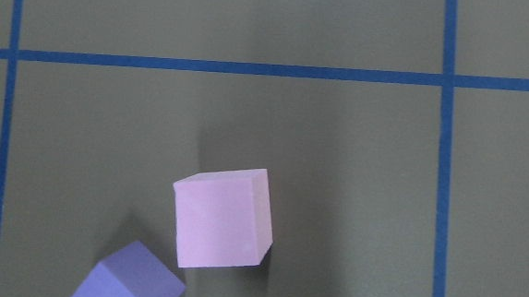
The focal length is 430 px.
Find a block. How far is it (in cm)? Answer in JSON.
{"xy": [224, 230], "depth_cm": 30.9}
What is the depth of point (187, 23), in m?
0.386
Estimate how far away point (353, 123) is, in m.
0.365
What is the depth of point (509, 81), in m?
0.352
